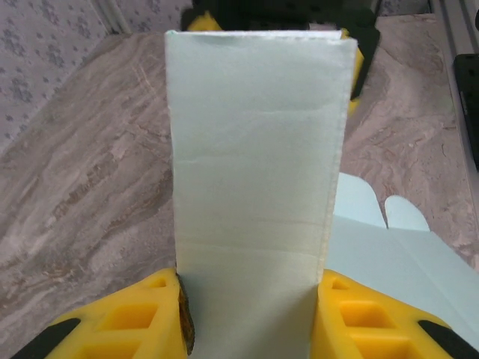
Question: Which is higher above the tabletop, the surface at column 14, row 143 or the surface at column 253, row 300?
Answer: the surface at column 253, row 300

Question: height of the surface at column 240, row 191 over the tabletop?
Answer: approximately 24.5 cm

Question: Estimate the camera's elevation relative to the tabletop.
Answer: approximately 30.2 cm

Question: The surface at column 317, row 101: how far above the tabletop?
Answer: approximately 25.9 cm

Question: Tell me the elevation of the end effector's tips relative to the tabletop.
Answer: approximately 20.8 cm

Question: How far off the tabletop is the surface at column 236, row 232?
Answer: approximately 23.7 cm

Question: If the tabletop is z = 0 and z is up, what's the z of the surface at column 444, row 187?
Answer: approximately 0.0 cm

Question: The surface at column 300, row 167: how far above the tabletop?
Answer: approximately 24.8 cm

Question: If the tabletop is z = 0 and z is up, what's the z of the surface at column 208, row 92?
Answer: approximately 26.4 cm

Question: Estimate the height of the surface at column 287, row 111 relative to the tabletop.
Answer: approximately 25.8 cm

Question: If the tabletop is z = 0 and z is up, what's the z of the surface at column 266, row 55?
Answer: approximately 26.8 cm

